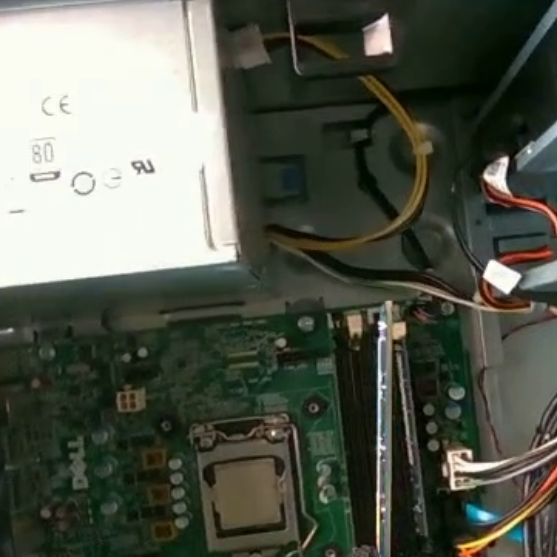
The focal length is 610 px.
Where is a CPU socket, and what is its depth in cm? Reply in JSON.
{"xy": [246, 455], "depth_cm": 30.7}
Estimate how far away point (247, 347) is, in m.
0.313
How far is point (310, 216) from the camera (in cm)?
32.6
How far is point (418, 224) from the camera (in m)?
0.330
